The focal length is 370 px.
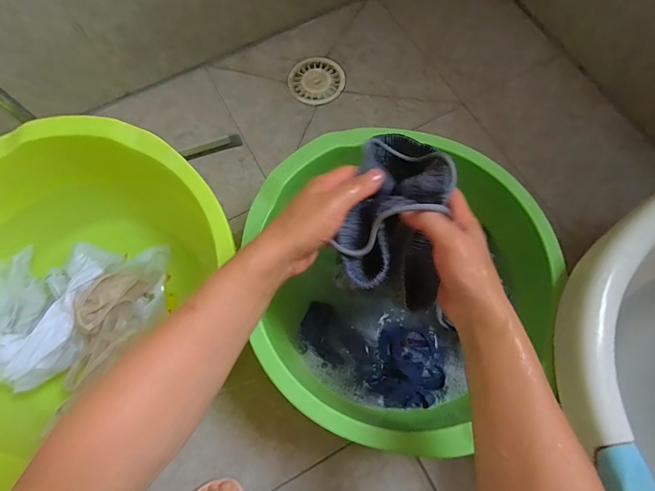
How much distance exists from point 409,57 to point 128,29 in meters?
0.505

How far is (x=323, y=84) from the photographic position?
2.402ft

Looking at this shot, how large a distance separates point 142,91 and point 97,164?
0.245 meters

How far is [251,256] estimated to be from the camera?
0.283 metres

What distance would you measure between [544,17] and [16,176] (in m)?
0.970

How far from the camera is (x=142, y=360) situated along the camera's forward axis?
252 mm

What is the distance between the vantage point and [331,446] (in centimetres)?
53.0

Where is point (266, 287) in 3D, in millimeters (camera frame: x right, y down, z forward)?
(-49, 33, 294)

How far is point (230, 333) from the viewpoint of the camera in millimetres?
281

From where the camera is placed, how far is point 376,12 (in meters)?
0.769

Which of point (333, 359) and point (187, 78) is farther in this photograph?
point (187, 78)

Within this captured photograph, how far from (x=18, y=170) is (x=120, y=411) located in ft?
1.468

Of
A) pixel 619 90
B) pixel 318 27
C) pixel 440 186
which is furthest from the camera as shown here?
pixel 318 27

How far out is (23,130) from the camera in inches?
19.10

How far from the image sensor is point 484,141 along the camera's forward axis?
66.7cm

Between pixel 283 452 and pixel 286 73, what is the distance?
26.54 inches

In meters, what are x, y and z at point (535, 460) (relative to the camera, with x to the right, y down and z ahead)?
(0.135, 0.140, 0.240)

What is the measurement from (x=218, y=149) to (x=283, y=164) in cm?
26.7

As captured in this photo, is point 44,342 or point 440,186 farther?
point 44,342

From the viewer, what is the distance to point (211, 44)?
2.273 ft

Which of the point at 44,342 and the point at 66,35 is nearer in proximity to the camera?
the point at 44,342

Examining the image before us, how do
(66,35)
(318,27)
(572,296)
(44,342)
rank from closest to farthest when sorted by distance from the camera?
(572,296), (44,342), (66,35), (318,27)

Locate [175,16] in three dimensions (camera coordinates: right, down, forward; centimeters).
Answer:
(-25.7, -38.8, 62.7)
